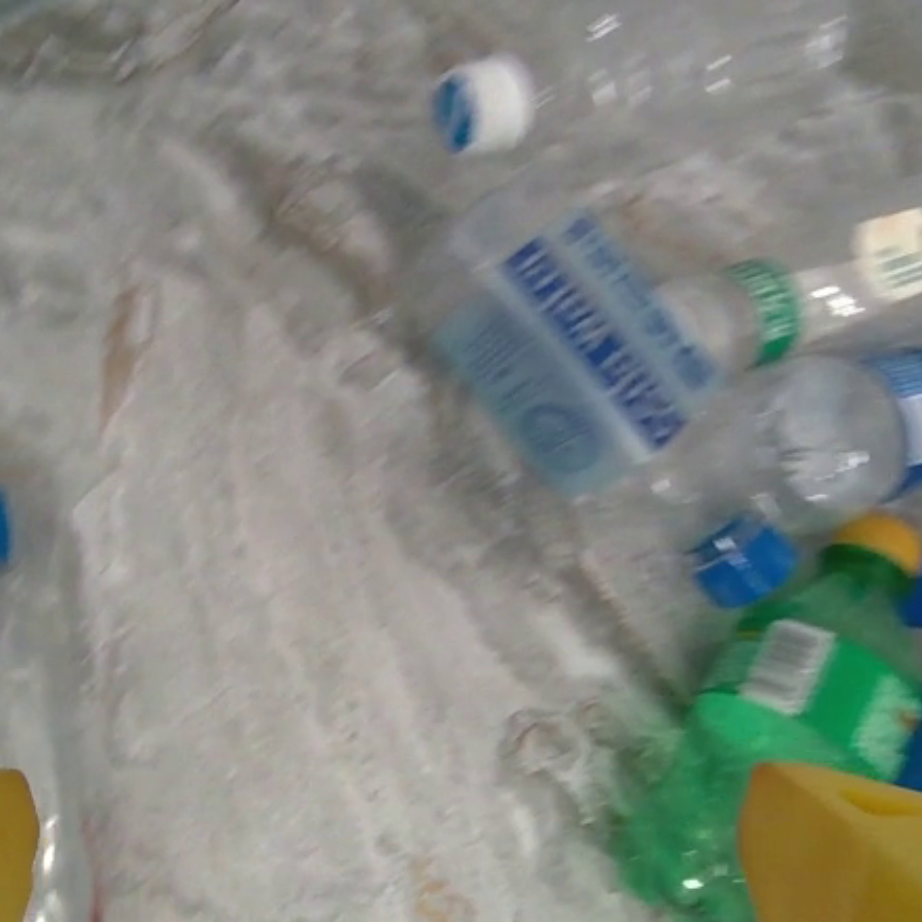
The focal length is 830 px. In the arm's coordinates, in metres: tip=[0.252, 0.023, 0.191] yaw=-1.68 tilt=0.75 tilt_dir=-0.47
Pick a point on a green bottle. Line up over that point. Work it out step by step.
Green bottle: at (786, 709)
Spot straight below the gripper: (210, 748)
Offset right in the image: about 0.170 m
Offset up in the image: about 0.011 m
Image right, in the arm's axes = (cos(yaw), sin(yaw)) = (cos(-1.68), sin(-1.68)) = (-0.109, -0.994)
Image up, in the arm's axes = (-sin(yaw), cos(yaw)) = (0.994, -0.109)
Move = offset right * image right + offset up * image up = 0.170 * (-0.109, -0.994) + 0.011 * (0.994, -0.109) = (-0.008, -0.170) m
Target = tip + move = (0.252, 0.023) + (-0.008, -0.170) = (0.244, -0.147) m
Length of the move = sqrt((-0.008)^2 + (-0.170)^2) = 0.170 m
Lined up to begin with (within 0.02 m)? 0.170 >= 0.02, so no
